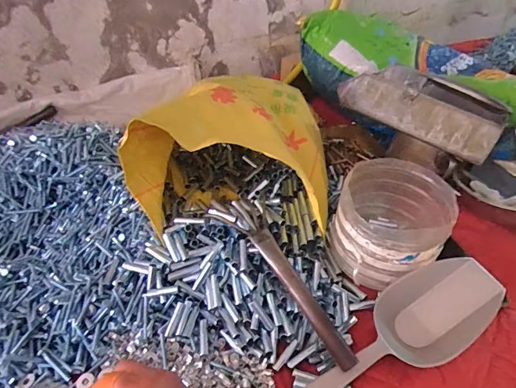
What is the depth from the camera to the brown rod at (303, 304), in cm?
49.5
